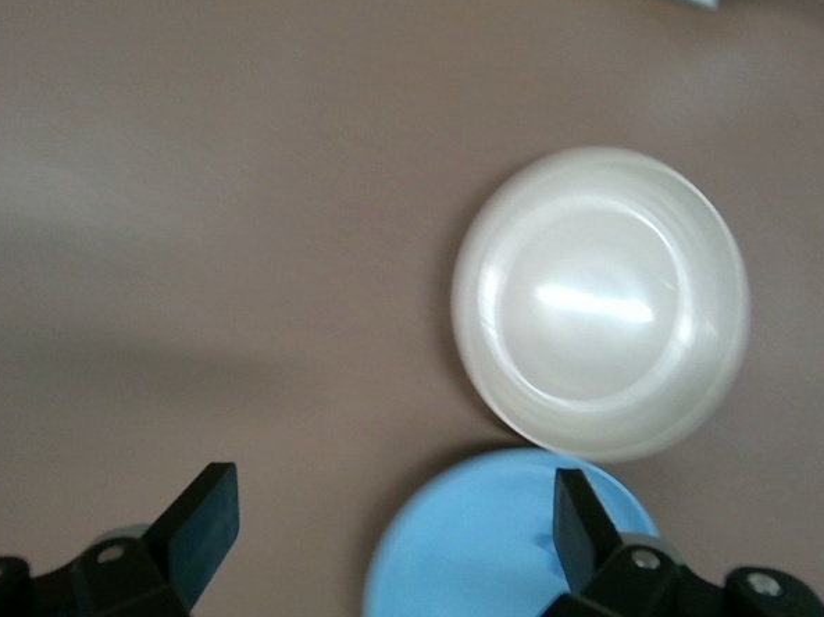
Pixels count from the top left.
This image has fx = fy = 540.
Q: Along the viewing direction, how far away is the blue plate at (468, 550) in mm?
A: 351 mm
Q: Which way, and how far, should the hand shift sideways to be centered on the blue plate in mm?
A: right by 35 mm
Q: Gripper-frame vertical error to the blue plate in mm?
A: down by 125 mm
